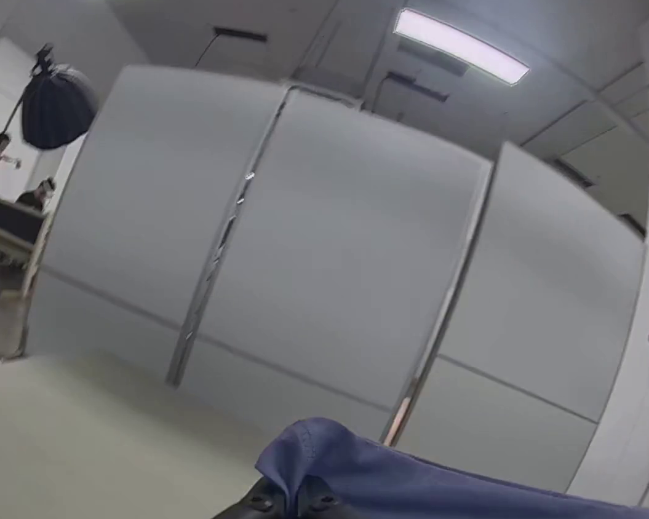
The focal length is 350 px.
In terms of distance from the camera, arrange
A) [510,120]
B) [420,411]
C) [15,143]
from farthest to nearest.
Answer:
[510,120], [15,143], [420,411]

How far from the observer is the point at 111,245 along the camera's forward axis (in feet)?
4.832

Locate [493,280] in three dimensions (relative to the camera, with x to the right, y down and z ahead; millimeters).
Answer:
(776, 70, 1500)

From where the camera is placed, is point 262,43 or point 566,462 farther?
point 262,43

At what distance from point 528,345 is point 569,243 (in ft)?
1.903

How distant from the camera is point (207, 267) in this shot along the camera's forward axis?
1469mm

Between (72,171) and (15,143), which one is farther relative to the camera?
(15,143)

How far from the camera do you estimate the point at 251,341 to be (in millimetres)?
1441

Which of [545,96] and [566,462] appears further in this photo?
[545,96]

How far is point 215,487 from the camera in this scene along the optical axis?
0.596 metres

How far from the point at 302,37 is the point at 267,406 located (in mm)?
6686

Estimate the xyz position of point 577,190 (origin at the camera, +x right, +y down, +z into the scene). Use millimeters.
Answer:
(1360, -434, 1583)

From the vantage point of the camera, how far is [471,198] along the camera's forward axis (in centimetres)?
155.3

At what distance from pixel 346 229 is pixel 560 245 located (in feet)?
3.612

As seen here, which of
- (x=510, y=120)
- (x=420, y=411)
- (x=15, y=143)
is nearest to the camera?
(x=420, y=411)

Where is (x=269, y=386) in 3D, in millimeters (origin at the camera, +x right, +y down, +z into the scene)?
(-236, 543, 1420)

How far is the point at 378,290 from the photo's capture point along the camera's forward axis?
4.879ft

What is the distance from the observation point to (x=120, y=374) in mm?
954

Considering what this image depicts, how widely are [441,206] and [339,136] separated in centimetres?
55.3

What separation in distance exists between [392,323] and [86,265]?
1478 millimetres

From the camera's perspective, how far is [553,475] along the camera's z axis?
139.8cm

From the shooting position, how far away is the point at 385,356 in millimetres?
1454

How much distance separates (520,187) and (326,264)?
1.040 metres
